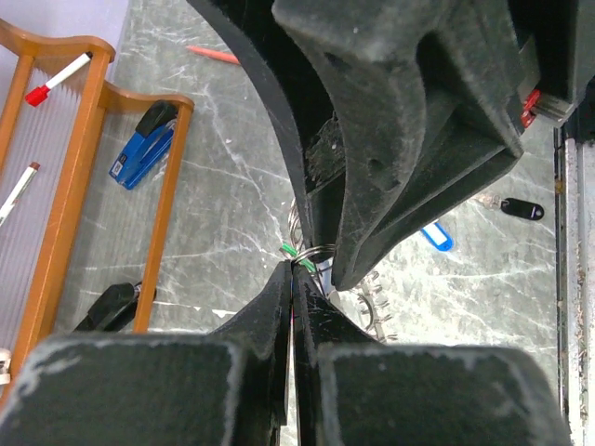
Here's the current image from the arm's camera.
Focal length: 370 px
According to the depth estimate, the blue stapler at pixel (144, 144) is 0.559 m from the camera.
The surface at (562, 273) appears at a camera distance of 0.425 m.
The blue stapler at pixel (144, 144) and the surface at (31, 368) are 0.584 m apart.
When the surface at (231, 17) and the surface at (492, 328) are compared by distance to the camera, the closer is the surface at (231, 17).
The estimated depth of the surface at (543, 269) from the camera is 0.430 m.
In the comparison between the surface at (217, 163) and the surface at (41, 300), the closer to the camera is the surface at (41, 300).
